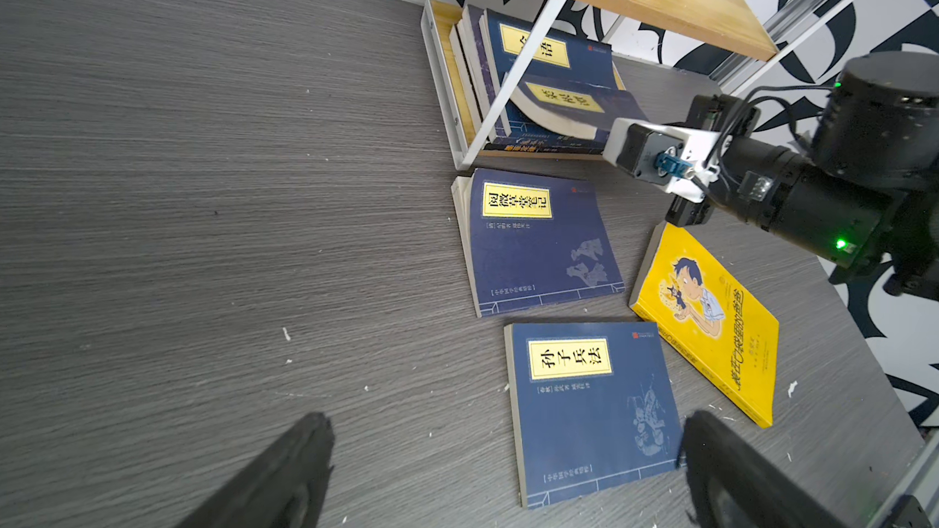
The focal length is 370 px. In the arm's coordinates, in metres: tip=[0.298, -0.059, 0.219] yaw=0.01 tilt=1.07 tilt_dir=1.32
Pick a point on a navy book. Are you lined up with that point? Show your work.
Navy book: pixel (568, 107)
Where the gripper would land if lowered straight down: (378, 456)
Offset right in the picture ≈ 0.131 m
Offset up in the picture ≈ 0.288 m
Picture right, in the arm's axes = (cos(yaw), sin(yaw)) = (cos(0.01), sin(0.01)) = (1.000, 0.010)
Picture up, in the arm's axes = (-sin(yaw), cos(yaw)) = (-0.010, 1.000)
Move = offset right · picture right + offset up · picture up = 0.131 · (1.000, 0.010) + 0.288 · (-0.010, 1.000) = (0.128, 0.289) m
Target = tip + move = (0.298, -0.059) + (0.128, 0.289) = (0.426, 0.230) m
Distance to move = √(0.128² + 0.289²) = 0.316 m
Lined up (within 0.02 m)? 0.316 ≥ 0.02, so no
